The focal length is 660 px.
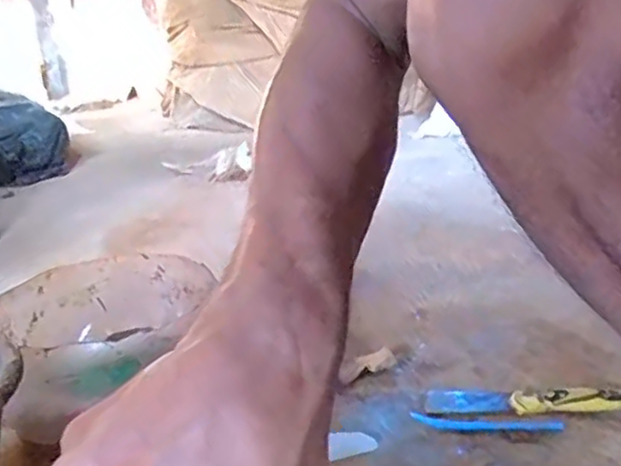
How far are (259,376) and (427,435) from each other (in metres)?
0.411

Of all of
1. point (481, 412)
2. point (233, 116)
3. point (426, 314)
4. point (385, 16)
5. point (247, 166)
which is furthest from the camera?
point (233, 116)

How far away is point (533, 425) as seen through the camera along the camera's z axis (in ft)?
1.967

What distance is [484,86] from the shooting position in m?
0.236

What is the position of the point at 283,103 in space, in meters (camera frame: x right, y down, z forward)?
(-0.014, -0.066, 0.336)

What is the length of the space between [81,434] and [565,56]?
8.42 inches

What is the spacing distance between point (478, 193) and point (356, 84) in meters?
0.811

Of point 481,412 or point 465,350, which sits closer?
point 481,412

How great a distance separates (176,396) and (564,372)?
55.6 centimetres

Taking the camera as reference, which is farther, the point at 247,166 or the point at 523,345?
the point at 247,166

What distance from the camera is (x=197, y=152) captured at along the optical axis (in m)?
2.197

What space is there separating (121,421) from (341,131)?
0.165m

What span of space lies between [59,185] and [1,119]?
0.764 ft

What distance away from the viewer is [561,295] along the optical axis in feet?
2.786

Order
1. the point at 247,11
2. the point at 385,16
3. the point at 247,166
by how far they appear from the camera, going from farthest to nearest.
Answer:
the point at 247,11, the point at 247,166, the point at 385,16

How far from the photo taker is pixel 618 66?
21.6cm

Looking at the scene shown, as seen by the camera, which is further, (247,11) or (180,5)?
(180,5)

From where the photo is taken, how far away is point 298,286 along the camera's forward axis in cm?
25.4

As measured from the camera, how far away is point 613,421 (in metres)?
0.597

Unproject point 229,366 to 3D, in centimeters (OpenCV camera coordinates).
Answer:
(-2.8, 4.6, 22.5)

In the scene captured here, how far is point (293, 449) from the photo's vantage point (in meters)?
0.225

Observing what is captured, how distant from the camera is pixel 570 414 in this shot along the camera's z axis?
608mm

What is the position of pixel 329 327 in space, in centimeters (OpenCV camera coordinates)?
(0.7, 3.6, 24.8)
